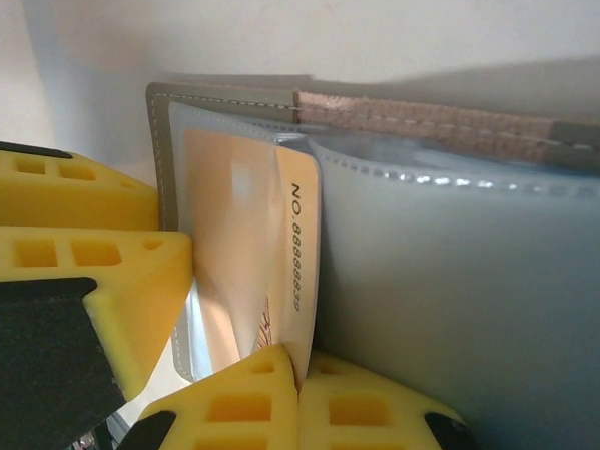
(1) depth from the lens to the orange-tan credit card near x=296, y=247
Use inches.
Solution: 3.0 in
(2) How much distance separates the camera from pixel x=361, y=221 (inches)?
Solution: 2.7 in
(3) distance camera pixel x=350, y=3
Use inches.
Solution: 2.6 in
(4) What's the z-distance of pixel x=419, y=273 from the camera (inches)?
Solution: 2.6 in
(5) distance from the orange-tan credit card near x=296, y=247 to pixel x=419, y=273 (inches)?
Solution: 0.9 in
